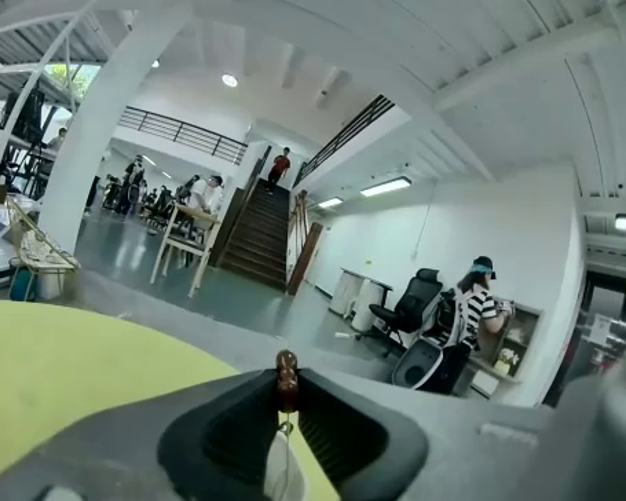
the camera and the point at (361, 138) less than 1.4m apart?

nope

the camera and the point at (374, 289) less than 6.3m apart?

yep

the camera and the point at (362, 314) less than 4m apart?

yep

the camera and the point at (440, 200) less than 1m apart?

nope

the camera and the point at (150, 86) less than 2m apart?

nope

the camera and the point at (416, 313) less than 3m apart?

yep

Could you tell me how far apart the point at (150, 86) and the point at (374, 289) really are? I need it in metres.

7.96m

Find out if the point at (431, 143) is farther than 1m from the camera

yep

